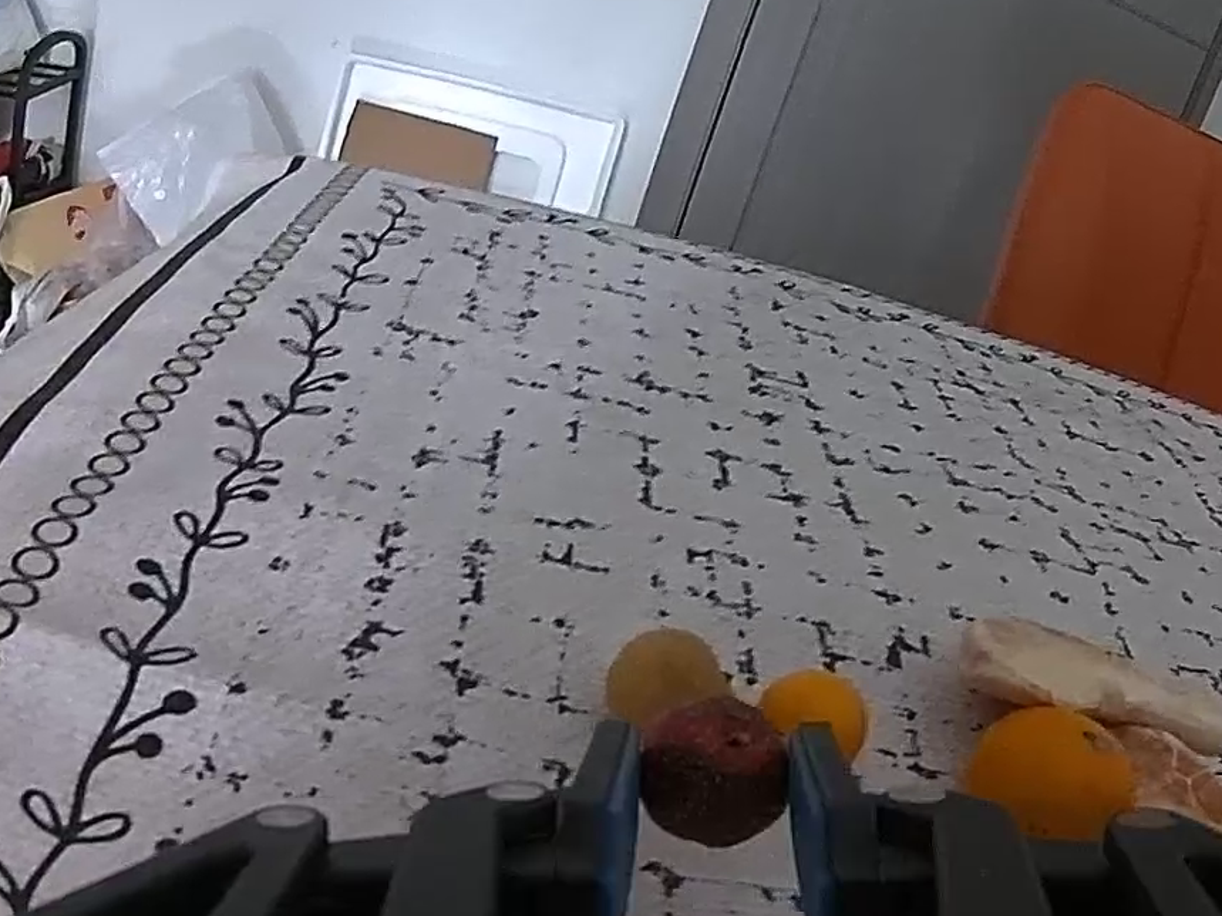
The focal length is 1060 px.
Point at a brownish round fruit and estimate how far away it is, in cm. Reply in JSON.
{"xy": [710, 755], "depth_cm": 13.8}
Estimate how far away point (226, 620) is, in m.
0.201
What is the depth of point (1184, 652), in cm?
32.4
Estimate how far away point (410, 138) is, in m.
1.543
